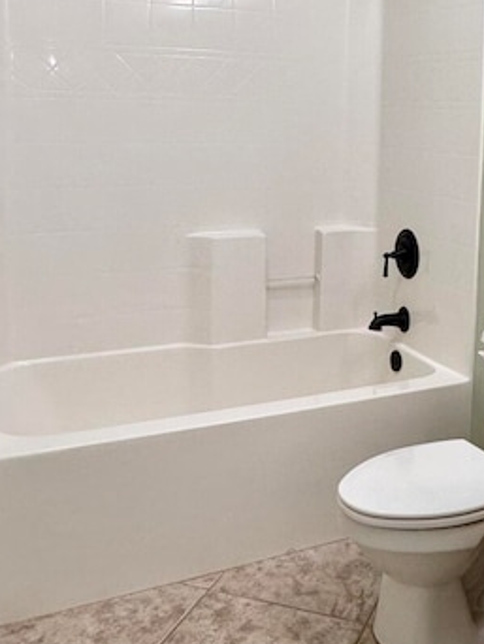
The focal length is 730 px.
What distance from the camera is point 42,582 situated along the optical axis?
215cm

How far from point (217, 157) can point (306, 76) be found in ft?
1.54

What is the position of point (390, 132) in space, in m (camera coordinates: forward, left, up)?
(2.73, -0.58, 0.74)

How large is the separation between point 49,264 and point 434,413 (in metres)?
1.38

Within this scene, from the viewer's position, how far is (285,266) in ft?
9.47

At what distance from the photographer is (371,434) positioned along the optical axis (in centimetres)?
235

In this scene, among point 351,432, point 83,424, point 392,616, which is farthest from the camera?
point 83,424

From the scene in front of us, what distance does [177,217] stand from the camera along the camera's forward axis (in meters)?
2.75

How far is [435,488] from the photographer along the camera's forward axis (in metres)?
1.81

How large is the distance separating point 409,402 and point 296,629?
2.36 feet

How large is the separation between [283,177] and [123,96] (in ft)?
2.17

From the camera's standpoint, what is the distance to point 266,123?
274 cm

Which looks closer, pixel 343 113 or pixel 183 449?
pixel 183 449

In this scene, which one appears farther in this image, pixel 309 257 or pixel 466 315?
pixel 309 257

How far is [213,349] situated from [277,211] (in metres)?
0.56

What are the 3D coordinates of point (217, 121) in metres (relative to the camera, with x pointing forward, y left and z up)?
(2.68, 0.09, 0.75)

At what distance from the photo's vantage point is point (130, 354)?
2793 mm

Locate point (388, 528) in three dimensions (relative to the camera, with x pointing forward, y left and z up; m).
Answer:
(1.73, -0.34, -0.45)

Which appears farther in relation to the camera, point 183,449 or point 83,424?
point 83,424

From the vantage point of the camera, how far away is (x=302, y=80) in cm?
273

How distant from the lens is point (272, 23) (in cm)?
264

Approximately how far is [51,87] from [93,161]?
0.91ft

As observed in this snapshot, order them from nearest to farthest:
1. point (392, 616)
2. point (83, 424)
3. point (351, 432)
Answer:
point (392, 616) → point (351, 432) → point (83, 424)
